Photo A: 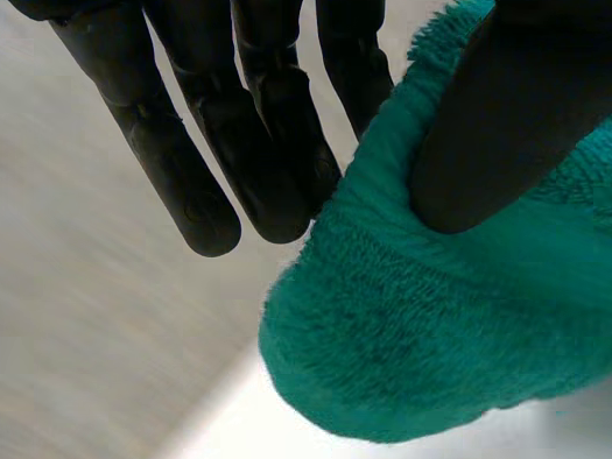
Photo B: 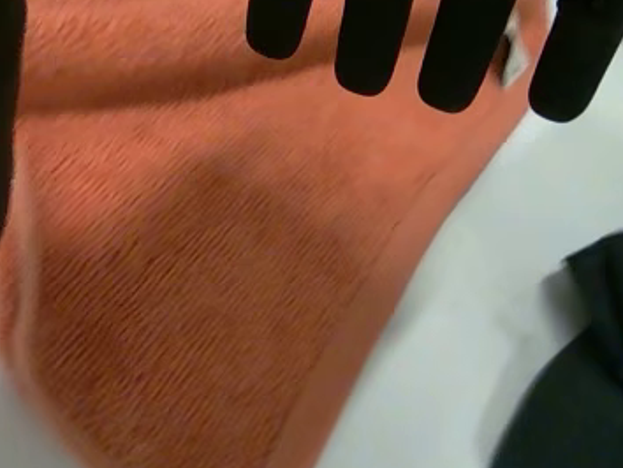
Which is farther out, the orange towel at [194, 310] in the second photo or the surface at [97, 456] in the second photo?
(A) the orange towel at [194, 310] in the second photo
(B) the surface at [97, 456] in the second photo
(A) the orange towel at [194, 310] in the second photo
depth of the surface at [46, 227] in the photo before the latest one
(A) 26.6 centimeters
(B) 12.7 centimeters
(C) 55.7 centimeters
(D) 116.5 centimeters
(C) 55.7 centimeters
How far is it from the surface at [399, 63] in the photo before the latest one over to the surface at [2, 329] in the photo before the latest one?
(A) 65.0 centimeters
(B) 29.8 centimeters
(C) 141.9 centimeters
(A) 65.0 centimeters
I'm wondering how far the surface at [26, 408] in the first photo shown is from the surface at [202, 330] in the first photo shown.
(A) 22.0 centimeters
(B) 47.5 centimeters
(A) 22.0 centimeters
